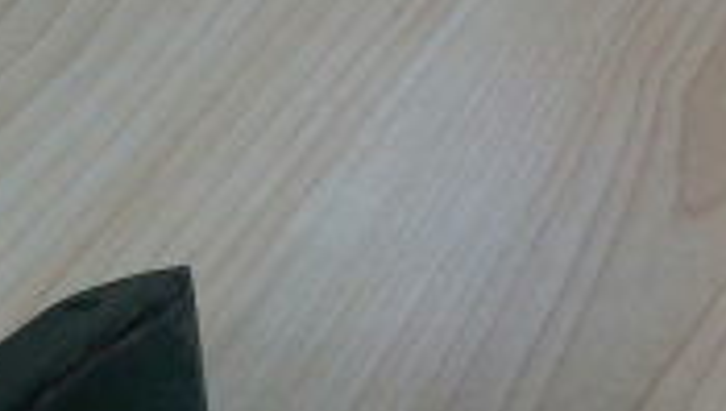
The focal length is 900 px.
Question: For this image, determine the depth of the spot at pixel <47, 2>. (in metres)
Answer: 0.181 metres.

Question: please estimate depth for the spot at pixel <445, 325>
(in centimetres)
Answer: 12.7 centimetres.

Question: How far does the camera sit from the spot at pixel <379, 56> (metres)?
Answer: 0.159 metres.

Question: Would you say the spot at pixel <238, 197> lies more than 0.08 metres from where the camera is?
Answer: Yes.

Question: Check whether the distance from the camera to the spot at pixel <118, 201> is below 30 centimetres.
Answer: Yes.

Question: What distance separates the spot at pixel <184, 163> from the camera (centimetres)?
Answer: 15.3 centimetres.

